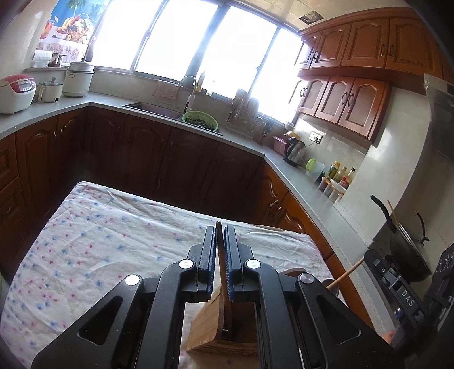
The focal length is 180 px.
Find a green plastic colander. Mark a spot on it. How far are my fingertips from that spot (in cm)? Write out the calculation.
Where the fingertips would meet: pixel (218, 232), depth ≈ 13.1 cm
Green plastic colander: pixel (201, 120), depth ≈ 143.1 cm
Ahead = object depth - fingertip depth = 143.1 - 13.1 = 130.0 cm
Right of the fingertips ≈ -15.0 cm
Down from the fingertips ≈ -60.4 cm
Straight-line distance = √(ahead² + right² + down²) = √(130.0² + (-15.0)² + (-60.4)²) = 144.1 cm
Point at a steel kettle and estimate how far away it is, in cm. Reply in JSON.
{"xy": [295, 149], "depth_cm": 135.6}
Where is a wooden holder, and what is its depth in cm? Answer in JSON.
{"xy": [211, 326], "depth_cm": 13.6}
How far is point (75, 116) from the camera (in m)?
0.828
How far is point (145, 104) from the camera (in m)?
1.396
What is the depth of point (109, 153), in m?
1.164
